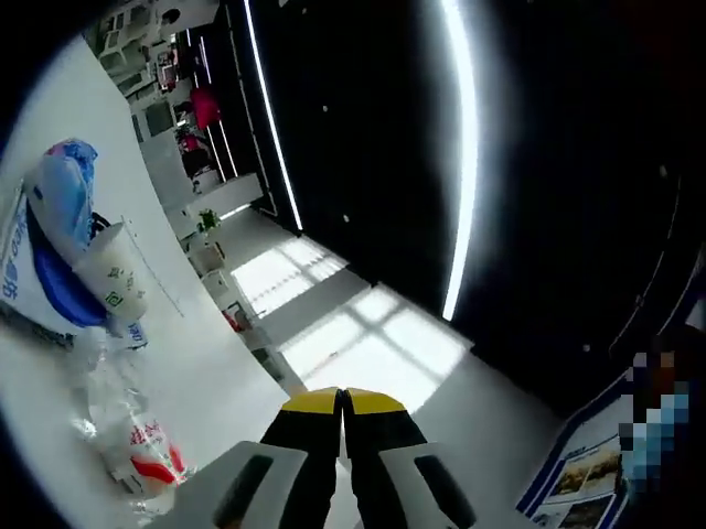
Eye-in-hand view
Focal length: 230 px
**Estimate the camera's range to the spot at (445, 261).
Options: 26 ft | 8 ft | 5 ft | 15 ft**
8 ft

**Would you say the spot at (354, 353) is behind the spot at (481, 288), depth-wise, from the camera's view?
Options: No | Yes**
Yes

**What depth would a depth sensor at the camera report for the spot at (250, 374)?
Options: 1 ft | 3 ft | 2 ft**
3 ft

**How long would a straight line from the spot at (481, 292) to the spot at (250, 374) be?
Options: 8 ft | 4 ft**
8 ft

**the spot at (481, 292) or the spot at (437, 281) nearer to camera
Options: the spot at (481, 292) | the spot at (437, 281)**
the spot at (481, 292)

